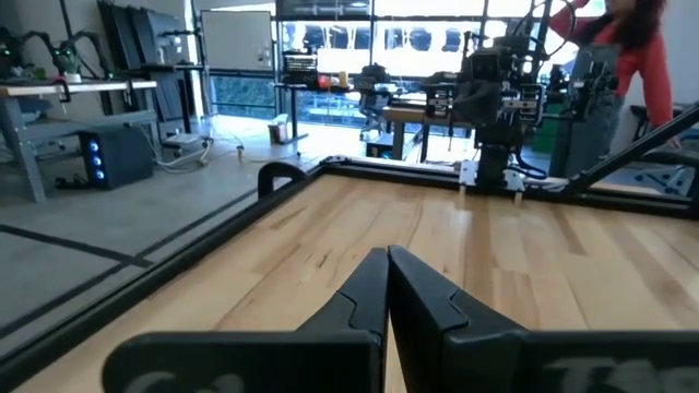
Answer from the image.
Prompt: Looking at this photo, would you say the spot at pixel column 160, row 165 is nearer to the camera than the spot at pixel column 16, row 151?
Response: no

Prompt: Let me know the depth of the spot at pixel column 525, row 37. Tell me briefly.
Response: I'd say 0.57 metres.

Prompt: Identify the one closer to the camera: the spot at pixel column 287, row 35 or the spot at pixel column 93, row 82. Tell me briefly.
Response: Going with the spot at pixel column 93, row 82.

Prompt: depth from camera for the spot at pixel column 424, row 146
Tell me briefly.
Response: Somewhere near 2.99 metres.

Prompt: i need the depth for the spot at pixel column 226, row 95
Tell me briefly.
Response: 4.80 metres, roughly.

